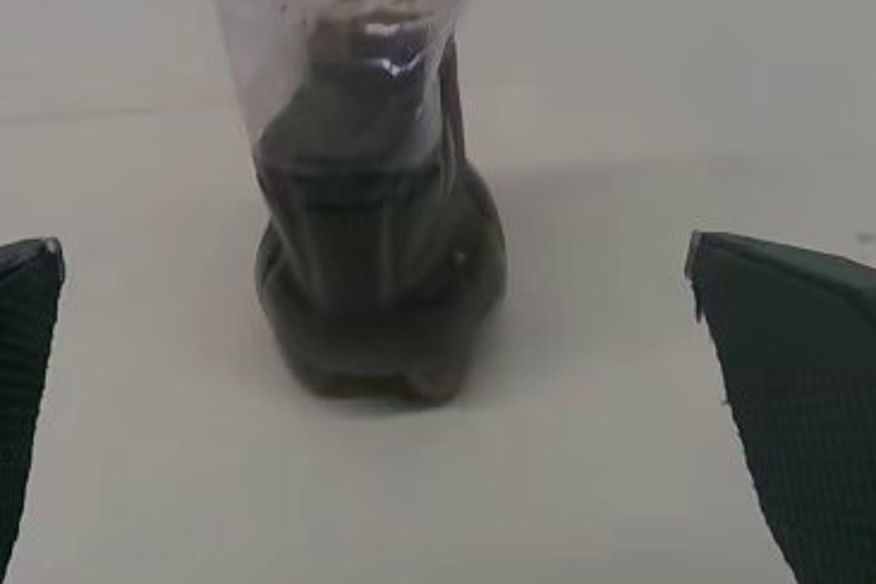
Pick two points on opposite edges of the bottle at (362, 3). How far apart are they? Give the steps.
Real size ≈ 4.0 cm
Edge pixels: (219, 5), (466, 2)
Apparent size = √((466 − 219)² + (5 − 2)²) = 247 px
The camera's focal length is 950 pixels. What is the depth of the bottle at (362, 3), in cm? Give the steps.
Distance = focal length × real size ÷ apparent size = 950 × 4.0 ÷ 247 = 15.4 cm
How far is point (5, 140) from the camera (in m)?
0.321
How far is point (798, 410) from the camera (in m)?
0.082
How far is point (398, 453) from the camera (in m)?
0.198
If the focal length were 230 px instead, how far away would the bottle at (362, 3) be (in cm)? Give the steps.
Distance = focal length × real size ÷ apparent size = 230 × 4.0 ÷ 247 = 3.7 cm
